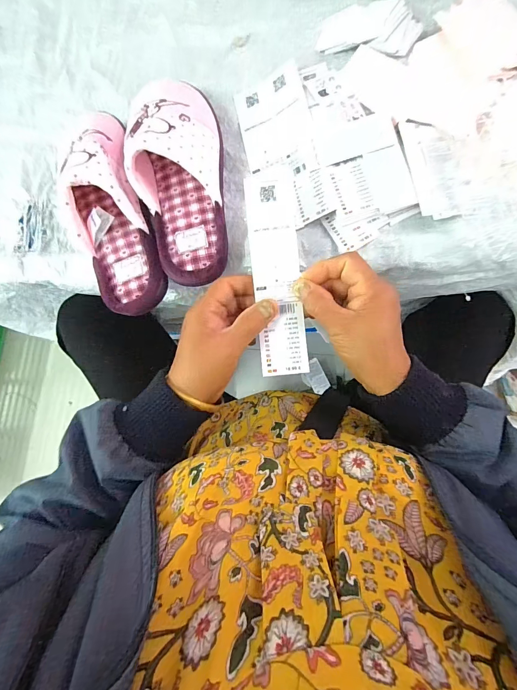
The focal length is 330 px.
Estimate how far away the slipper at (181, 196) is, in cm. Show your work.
Edges: (170, 80), (180, 285)
True span parallel to the image plane ≈ 22.2 cm
Span in pixels = √((180 − 170)² + (285 − 80)²) = 205 px
Distance from the camera = focal length × true span ÷ span in pixels = 330 × 22.2 ÷ 205 = 35.7 cm
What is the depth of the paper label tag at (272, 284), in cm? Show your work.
Edges: (267, 169), (285, 375)
True span parallel to the image plane ≈ 19.8 cm
Span in pixels = √((285 − 267)² + (375 − 169)²) = 207 px
Distance from the camera = focal length × true span ÷ span in pixels = 330 × 19.8 ÷ 207 = 31.6 cm
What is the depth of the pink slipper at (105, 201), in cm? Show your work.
Edges: (83, 118), (138, 316)
True span parallel to the image plane ≈ 22.3 cm
Span in pixels = √((138 − 83)² + (316 − 118)²) = 205 px
Distance from the camera = focal length × true span ÷ span in pixels = 330 × 22.3 ÷ 205 = 35.9 cm
